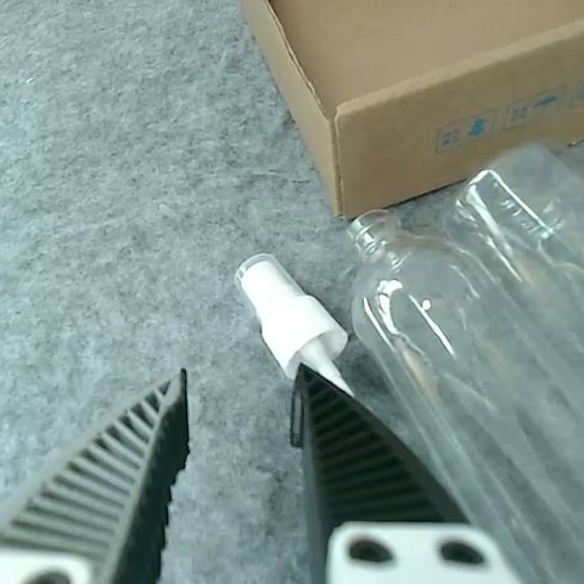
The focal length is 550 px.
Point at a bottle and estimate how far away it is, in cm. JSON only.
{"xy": [521, 444], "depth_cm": 15.0}
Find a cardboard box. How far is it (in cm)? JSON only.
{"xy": [408, 94], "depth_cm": 15.5}
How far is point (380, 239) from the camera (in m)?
0.186
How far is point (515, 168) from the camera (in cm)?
17.5
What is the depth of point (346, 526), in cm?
8.2
